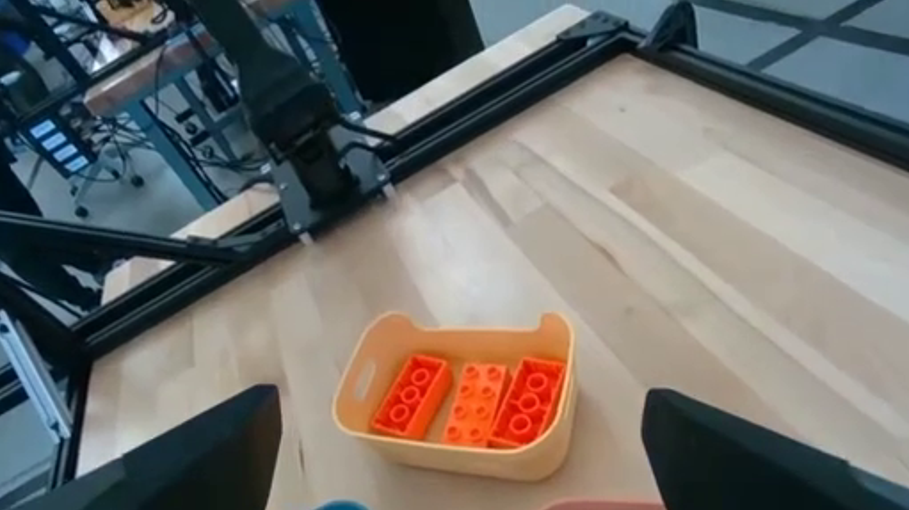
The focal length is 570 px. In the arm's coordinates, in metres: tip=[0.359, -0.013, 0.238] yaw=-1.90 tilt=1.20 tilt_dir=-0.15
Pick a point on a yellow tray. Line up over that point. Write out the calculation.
Yellow tray: pixel (452, 338)
Where the gripper would land: below the image
Error right in the image ≈ -0.069 m
Error up in the image ≈ 0.221 m
Image right, in the arm's axes = (cos(yaw), sin(yaw)) = (cos(-1.90), sin(-1.90)) = (-0.323, -0.946)
Image up, in the arm's axes = (-sin(yaw), cos(yaw)) = (0.946, -0.323)
Move = error right × image right + error up × image up = -0.069 × (-0.323, -0.946) + 0.221 × (0.946, -0.323) = (0.231, -0.006) m
Target = tip + move = (0.359, -0.013) + (0.231, -0.006) = (0.590, -0.019) m
Length of the move = √(0.231² + (-0.006)²) = 0.231 m
Lined up to begin with (within 0.02 m)? 0.231 ≥ 0.02, so no
